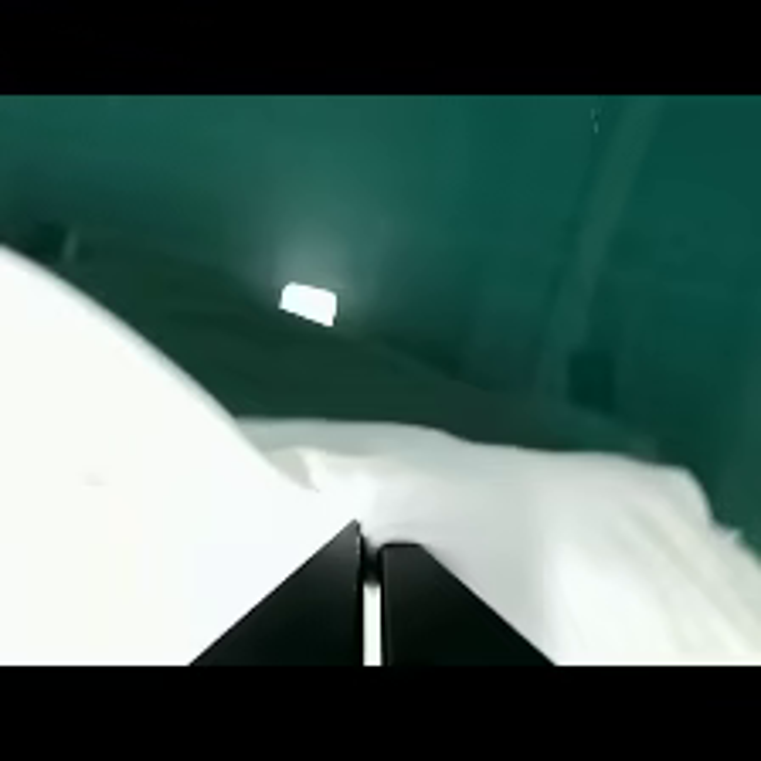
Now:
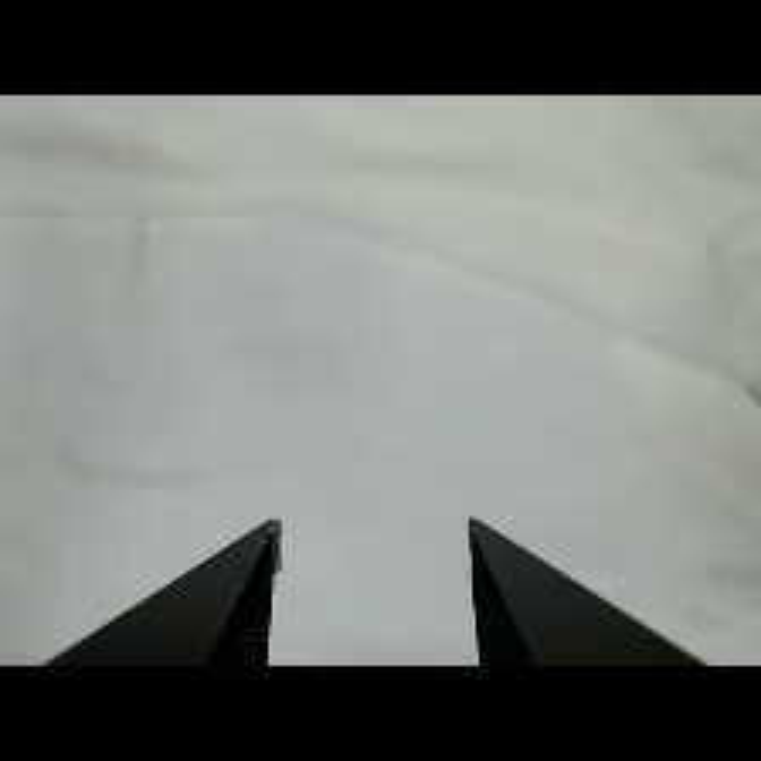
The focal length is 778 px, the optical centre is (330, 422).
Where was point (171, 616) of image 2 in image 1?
on the gripper
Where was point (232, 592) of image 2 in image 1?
on the gripper
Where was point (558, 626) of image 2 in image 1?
on the gripper
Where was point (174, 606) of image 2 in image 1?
on the gripper
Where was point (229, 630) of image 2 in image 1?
on the gripper
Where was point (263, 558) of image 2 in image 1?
on the gripper
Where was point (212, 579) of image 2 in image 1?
on the gripper
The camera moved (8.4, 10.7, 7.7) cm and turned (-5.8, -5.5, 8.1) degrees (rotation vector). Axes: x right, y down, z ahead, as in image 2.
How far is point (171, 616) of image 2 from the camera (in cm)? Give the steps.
Same point in image 1: it moves with the camera, so can't triangulate
Depth ≈ 11.9 cm
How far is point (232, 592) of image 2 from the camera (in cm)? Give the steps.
Same point in image 1: it moves with the camera, so can't triangulate
Depth ≈ 13.1 cm
